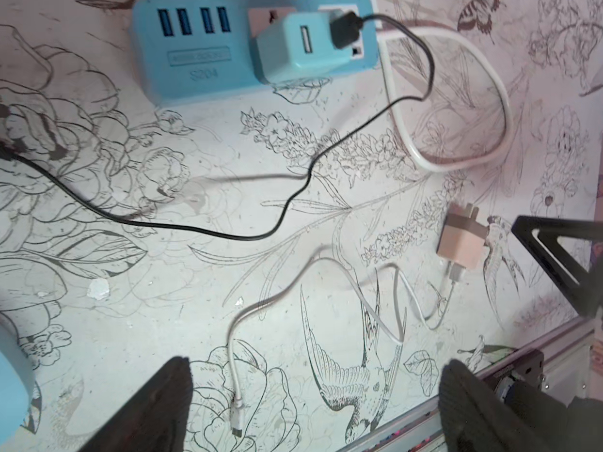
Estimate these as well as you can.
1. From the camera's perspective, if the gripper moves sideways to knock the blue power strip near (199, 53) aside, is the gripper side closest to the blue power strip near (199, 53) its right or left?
Left.
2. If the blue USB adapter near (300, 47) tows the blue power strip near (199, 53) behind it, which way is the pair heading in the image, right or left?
Right.
